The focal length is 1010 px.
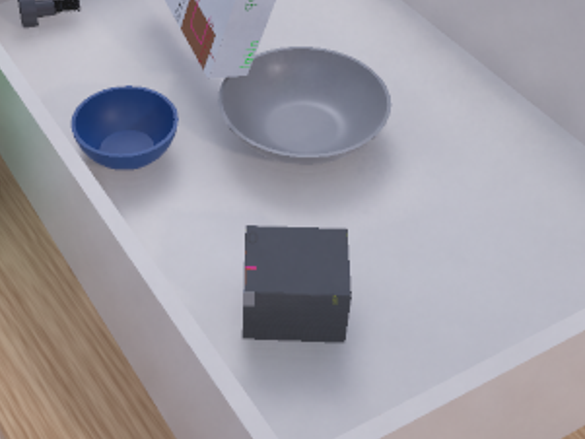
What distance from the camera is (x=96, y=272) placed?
62.8 centimetres

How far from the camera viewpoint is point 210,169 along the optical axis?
0.76 meters

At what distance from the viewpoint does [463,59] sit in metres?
0.87

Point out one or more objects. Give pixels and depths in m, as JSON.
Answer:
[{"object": "bowl", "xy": [125, 127], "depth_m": 0.782}]

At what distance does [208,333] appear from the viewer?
657 mm

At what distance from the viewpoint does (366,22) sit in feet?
2.95

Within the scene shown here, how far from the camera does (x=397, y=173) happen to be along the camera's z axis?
0.77 metres

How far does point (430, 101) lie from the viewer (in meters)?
0.83

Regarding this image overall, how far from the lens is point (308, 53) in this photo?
81.5 cm
